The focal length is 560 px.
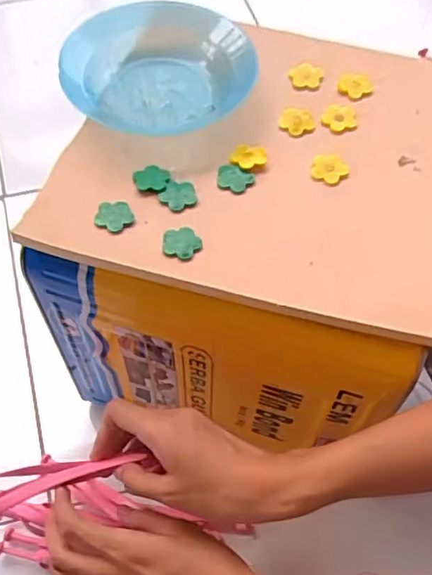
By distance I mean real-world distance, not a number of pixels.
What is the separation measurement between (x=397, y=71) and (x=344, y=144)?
7.3 centimetres

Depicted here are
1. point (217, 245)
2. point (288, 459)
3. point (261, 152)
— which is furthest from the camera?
point (261, 152)

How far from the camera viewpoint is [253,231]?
1.182 feet

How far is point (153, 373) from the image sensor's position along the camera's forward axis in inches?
17.00

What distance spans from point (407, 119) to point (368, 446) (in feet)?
0.768

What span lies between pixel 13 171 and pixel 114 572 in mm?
1283

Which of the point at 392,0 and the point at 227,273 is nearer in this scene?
the point at 227,273

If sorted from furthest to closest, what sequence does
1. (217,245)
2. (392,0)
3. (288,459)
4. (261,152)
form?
(392,0)
(261,152)
(217,245)
(288,459)

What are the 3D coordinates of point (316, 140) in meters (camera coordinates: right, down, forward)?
(0.067, -0.093, 0.404)

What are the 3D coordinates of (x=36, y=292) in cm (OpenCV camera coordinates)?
(-12.4, 0.6, 39.7)

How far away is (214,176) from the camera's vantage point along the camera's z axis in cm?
38.3

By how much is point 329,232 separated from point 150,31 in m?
0.200

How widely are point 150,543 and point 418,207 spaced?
0.266 meters

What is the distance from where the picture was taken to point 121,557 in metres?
0.305

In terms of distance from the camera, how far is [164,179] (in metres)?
0.376

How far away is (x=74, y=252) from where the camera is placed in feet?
1.134

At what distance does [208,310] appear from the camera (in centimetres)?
35.4

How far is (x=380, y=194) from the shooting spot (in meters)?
0.377

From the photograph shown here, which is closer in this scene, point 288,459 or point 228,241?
point 288,459

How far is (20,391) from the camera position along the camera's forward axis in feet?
2.626

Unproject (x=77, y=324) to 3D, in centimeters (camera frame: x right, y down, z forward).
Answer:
(-10.0, 2.9, 40.9)
